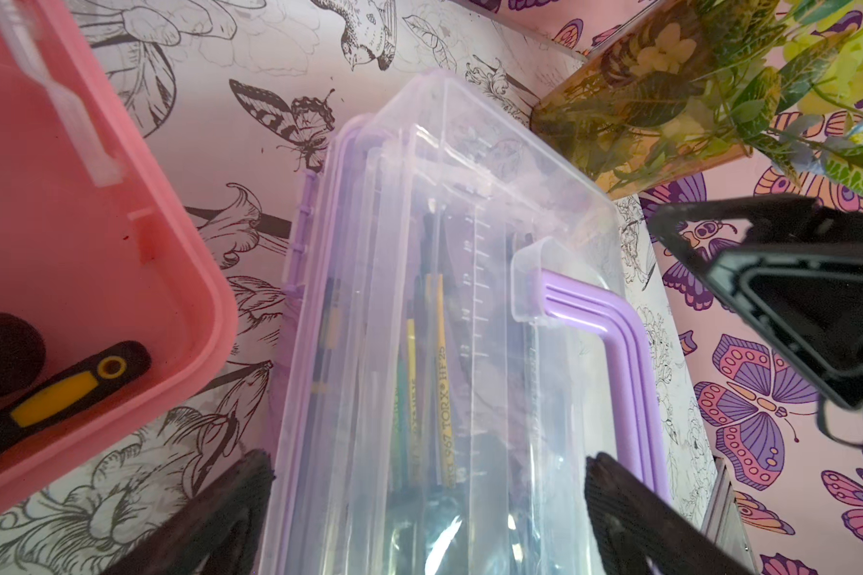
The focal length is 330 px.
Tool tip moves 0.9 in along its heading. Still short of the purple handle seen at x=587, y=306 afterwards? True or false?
true

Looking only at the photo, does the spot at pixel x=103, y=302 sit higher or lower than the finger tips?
higher

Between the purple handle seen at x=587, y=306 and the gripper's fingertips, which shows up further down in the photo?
the gripper's fingertips

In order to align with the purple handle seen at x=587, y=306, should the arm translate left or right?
right

